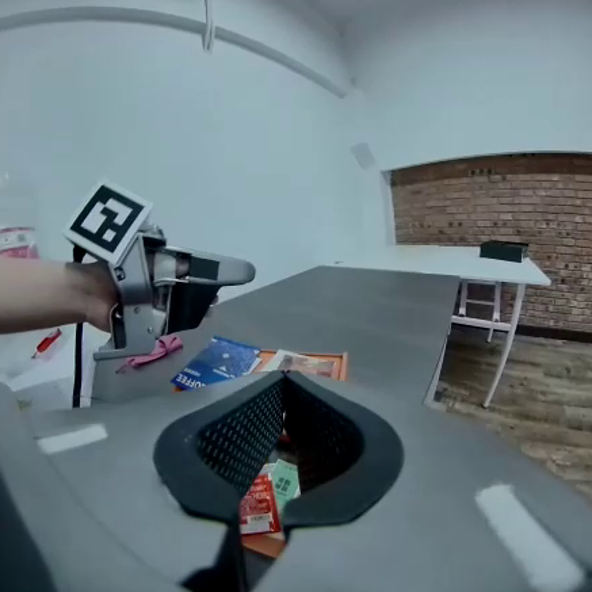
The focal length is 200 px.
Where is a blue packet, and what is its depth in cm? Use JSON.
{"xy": [213, 359], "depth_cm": 29.6}
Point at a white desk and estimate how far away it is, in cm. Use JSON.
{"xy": [458, 267], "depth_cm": 78.6}
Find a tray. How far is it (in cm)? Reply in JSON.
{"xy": [323, 365], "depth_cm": 27.5}
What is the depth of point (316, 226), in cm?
120.0
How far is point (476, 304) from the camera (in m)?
0.761
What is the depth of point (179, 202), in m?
0.689
